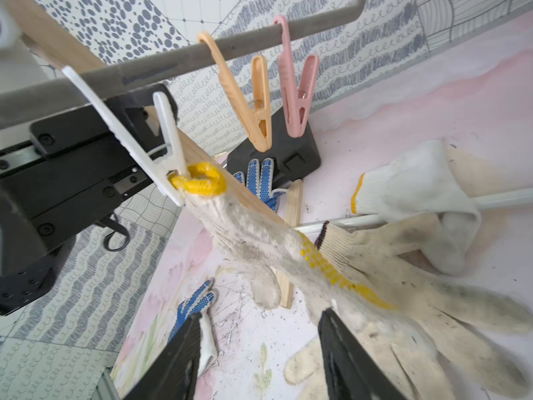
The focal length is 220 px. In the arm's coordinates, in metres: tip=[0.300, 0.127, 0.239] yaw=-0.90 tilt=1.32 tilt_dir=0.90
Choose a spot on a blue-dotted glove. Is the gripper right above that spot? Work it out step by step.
Blue-dotted glove: pixel (260, 186)
Going straight down, the gripper lands at: (406, 383)
Gap right in the image ≈ -0.143 m
Gap up in the image ≈ 0.307 m
Image right, in the arm's axes = (cos(yaw), sin(yaw)) = (cos(-0.90), sin(-0.90)) = (0.622, -0.783)
Image up, in the arm's axes = (-sin(yaw), cos(yaw)) = (0.783, 0.622)
Move = gap right × image right + gap up × image up = -0.143 × (0.622, -0.783) + 0.307 × (0.783, 0.622) = (0.151, 0.303) m
New position = tip + move = (0.300, 0.127) + (0.151, 0.303) = (0.451, 0.430) m
Length of the move = √(0.151² + 0.303²) = 0.339 m
Lined up (within 0.02 m)? 0.339 ≥ 0.02, so no
